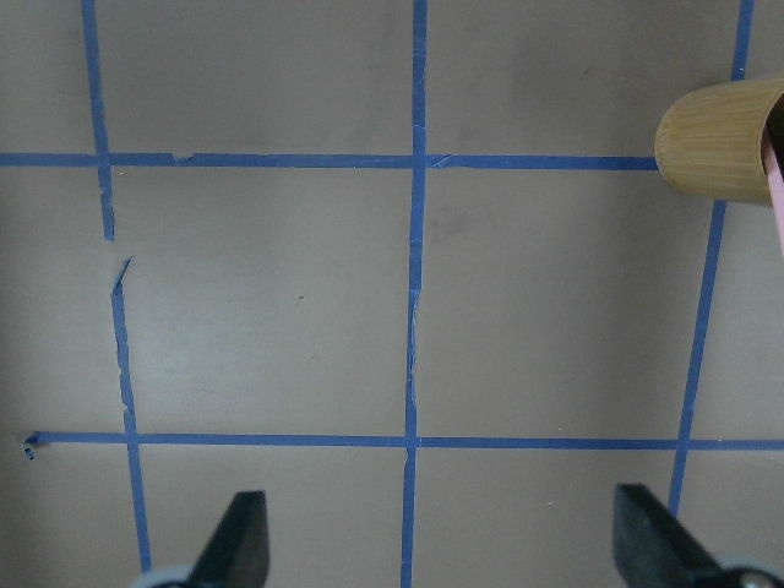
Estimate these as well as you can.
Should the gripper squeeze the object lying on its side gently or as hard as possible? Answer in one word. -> Gently
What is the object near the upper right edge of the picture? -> A tan, cup-like container
Compute the up-down displacement of the tan cup seen at x=723, y=140 from the gripper's pointing axis in the gripper's frame. Report lengths in centimetres. Format: JSON Use signs: + is down. -> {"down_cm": -13.0}
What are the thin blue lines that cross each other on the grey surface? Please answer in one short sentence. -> They look like strips of blue tape laid out in a grid.
How much more must the gripper move forward for its fingers to be level with the tan cup seen at x=723, y=140? Report lengths in centimetres. Format: JSON -> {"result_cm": 20.1}
